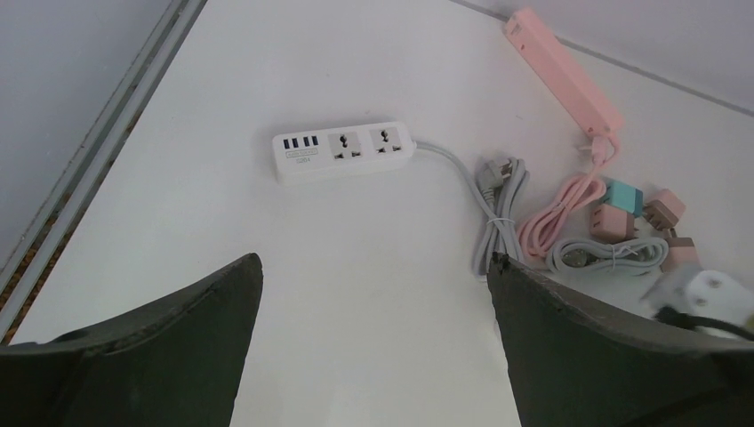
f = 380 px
The length of the white power strip seen at (367,149) is what? Answer in a sentence.
=> End to end, the white power strip seen at (367,149) spans about 15.8 centimeters.
need width of the white power strip seen at (367,149)
Answer in a sentence.
=> The real width of the white power strip seen at (367,149) is roughly 5.3 centimeters.
Looking at this photo, what's the depth of the white power strip seen at (367,149)? Answer in a sentence.
=> The white power strip seen at (367,149) sits 43.2 centimeters from the camera.
